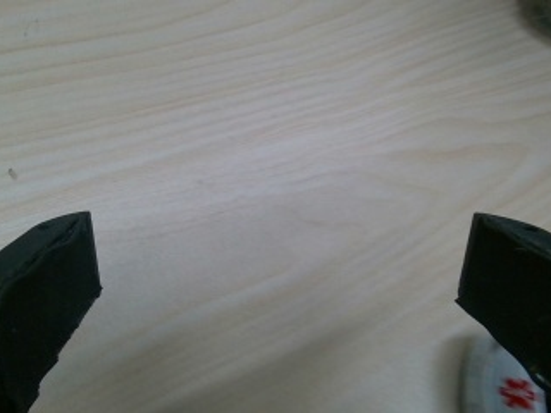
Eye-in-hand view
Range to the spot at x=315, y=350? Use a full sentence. The estimated depth of the spot at x=315, y=350 from the camera is 0.12 metres.
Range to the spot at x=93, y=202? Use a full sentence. The estimated depth of the spot at x=93, y=202 from the camera is 0.13 metres.
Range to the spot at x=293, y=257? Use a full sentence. The estimated depth of the spot at x=293, y=257 from the camera is 0.14 metres.
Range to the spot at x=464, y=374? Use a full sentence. The estimated depth of the spot at x=464, y=374 from the camera is 0.12 metres.
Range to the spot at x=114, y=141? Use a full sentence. The estimated depth of the spot at x=114, y=141 from the camera is 0.15 metres.
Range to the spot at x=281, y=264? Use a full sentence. The estimated depth of the spot at x=281, y=264 from the camera is 0.13 metres.
